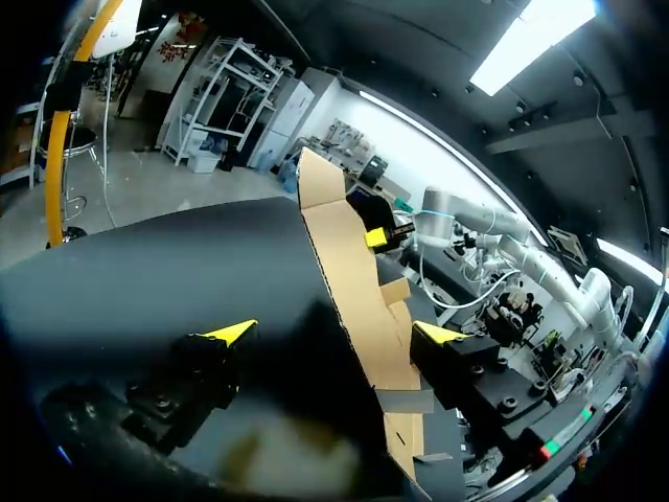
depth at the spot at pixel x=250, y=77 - 2241 millimeters
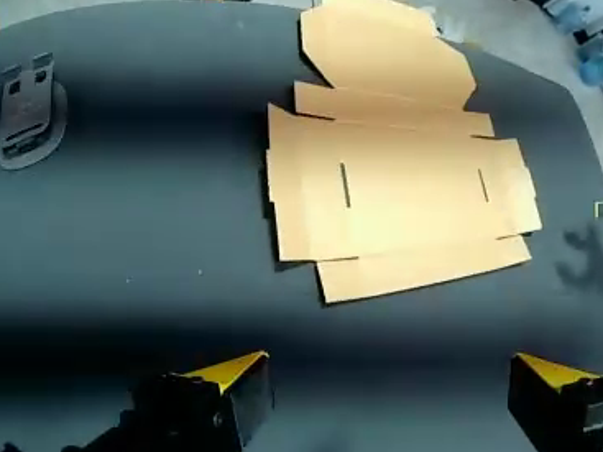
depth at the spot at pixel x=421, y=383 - 297 millimeters
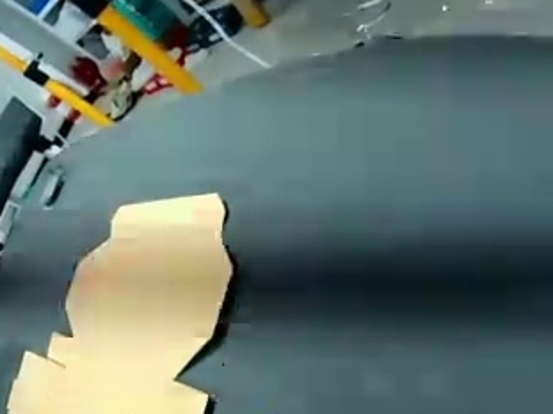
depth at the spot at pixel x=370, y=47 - 388 millimeters
